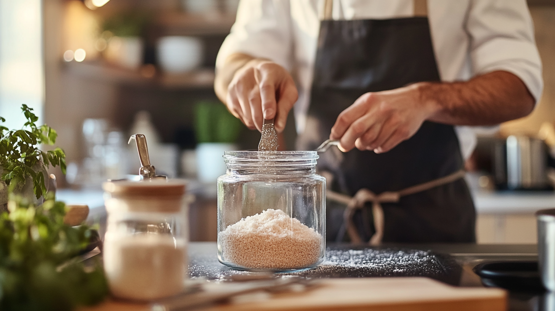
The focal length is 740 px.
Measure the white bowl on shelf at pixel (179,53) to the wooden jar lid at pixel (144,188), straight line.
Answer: About 1.89 meters.
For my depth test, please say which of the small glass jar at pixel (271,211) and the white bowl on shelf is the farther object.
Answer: The white bowl on shelf.
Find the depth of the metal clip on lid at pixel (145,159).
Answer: About 0.91 meters.
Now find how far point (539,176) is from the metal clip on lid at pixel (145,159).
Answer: About 1.73 meters.
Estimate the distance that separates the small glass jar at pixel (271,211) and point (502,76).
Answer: About 0.47 meters.
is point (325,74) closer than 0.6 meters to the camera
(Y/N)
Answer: N.
